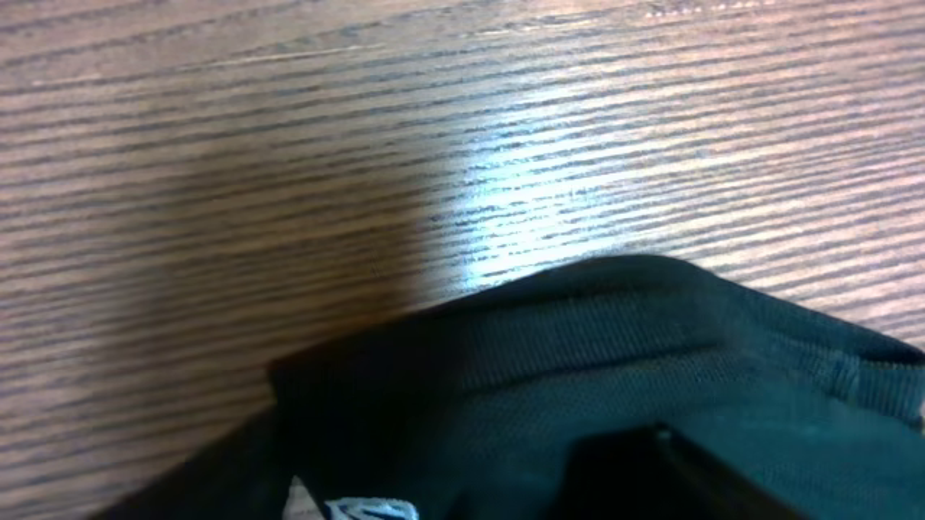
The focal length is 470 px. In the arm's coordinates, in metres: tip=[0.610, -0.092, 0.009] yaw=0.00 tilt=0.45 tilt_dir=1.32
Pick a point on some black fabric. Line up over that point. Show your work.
Black fabric: at (448, 409)
Going straight down, the gripper lands at: (459, 427)
Error right in the picture: about -0.003 m
Error up in the picture: about 0.003 m
Picture right, in the arm's axes = (cos(yaw), sin(yaw)) = (cos(0.00), sin(0.00)) = (1.000, 0.000)
Picture up, in the arm's axes = (-sin(yaw), cos(yaw)) = (0.000, 1.000)
Move = error right * picture right + error up * picture up = -0.003 * (1.000, 0.000) + 0.003 * (0.000, 1.000) = (-0.003, 0.003) m
New position = tip + move = (0.610, -0.092) + (-0.003, 0.003) = (0.607, -0.089) m
Distance to move = sqrt((-0.003)^2 + 0.003^2) = 0.004 m
Lined up already (within 0.02 m)? 0.004 < 0.02, so yes
